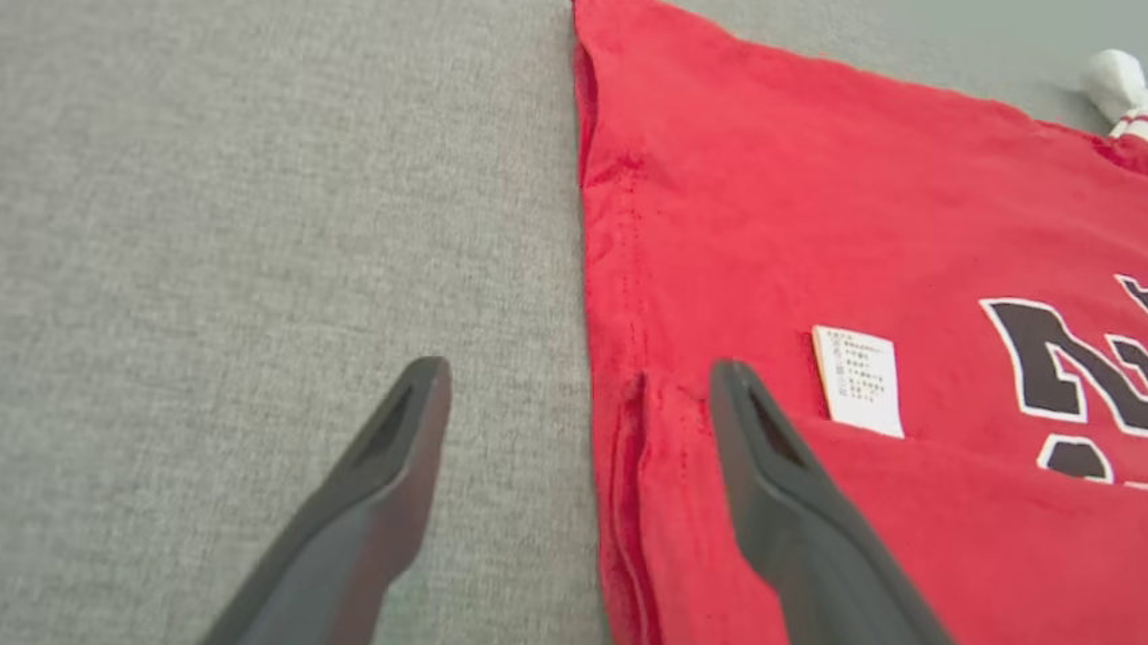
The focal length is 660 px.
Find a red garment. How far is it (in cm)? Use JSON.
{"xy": [820, 194], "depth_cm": 22.6}
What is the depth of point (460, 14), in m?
0.227
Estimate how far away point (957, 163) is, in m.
0.259
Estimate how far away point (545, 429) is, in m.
0.161
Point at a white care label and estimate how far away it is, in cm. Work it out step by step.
Position in the image: (856, 355)
Opposite edges: (852, 331), (863, 428)
Size in the image = sqrt((863 - 852)^2 + (428 - 331)^2) = 98 px
Real size ≈ 2.9 cm
Depth = focal length * real size / size in the image = 660 * 2.9 / 98 = 19.5 cm
